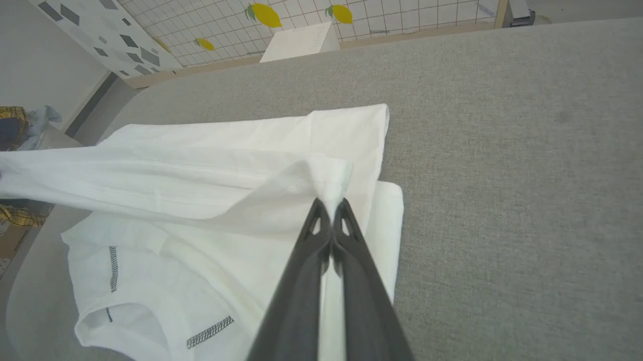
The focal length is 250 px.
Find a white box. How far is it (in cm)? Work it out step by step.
Pixel: (300, 41)
Edges: (268, 46), (336, 35)
Apparent size = √((336 − 268)² + (46 − 35)²) = 69 px
True size ≈ 23.5 cm
Distance from the camera = focal length × true size / apparent size = 250 × 23.5 / 69 = 85.1 cm
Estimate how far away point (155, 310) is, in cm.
20.6
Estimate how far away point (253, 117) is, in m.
0.294
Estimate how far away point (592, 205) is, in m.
0.139
